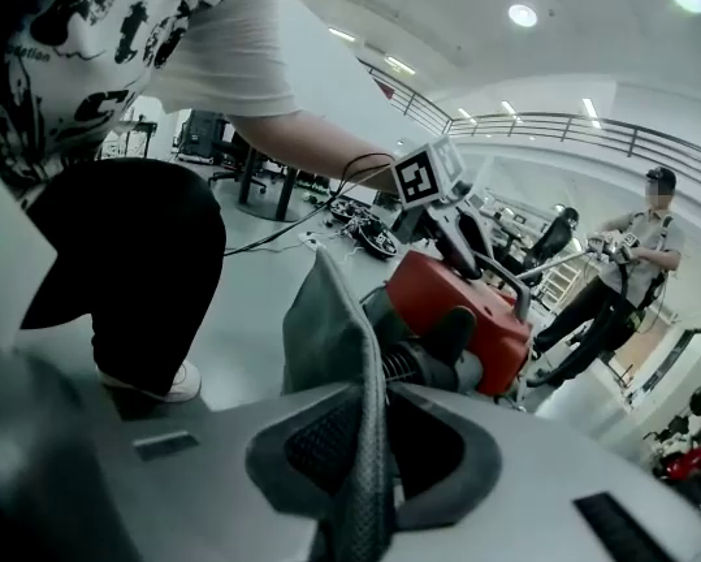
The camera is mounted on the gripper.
So is the floor at pixel x=250, y=325 further from the camera than 0.3 m, would you say? Return a boolean. True
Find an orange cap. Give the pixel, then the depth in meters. Orange cap not visible
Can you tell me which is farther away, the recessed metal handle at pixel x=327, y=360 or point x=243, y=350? Not visible
Depth to point x=250, y=156, please. Use meters. Leave out the unit. 1.366
What is the distance between the camera and point x=503, y=364, in meters? Leave out the unit. 0.156
